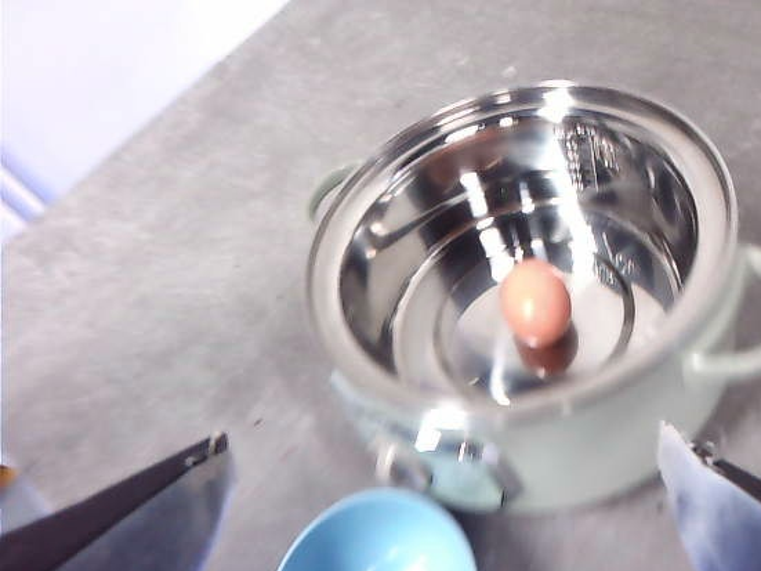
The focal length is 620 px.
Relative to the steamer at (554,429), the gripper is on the left.
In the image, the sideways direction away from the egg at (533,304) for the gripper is left.
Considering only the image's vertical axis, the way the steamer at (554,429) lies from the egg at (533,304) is down.
